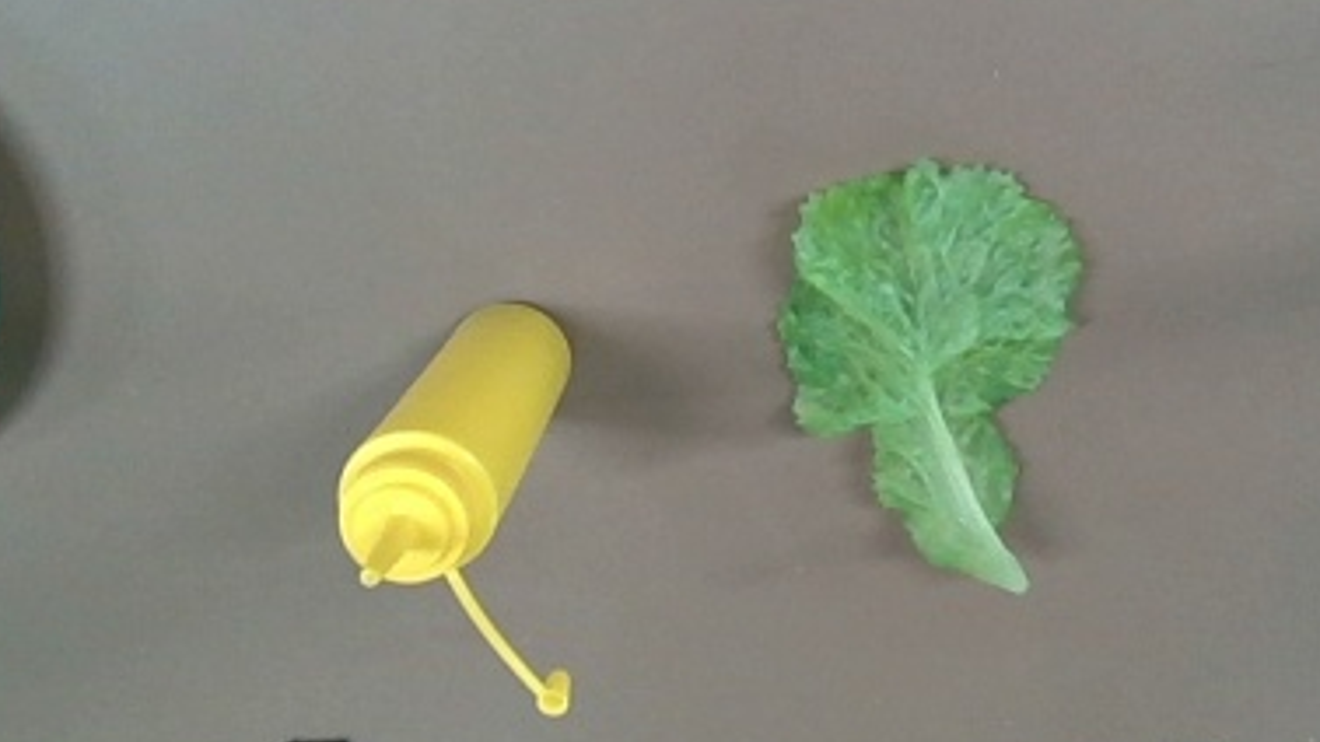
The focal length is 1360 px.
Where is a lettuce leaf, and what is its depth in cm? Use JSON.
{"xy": [929, 320], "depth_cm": 51.4}
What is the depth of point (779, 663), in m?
0.580
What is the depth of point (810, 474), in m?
0.554
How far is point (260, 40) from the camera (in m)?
0.497
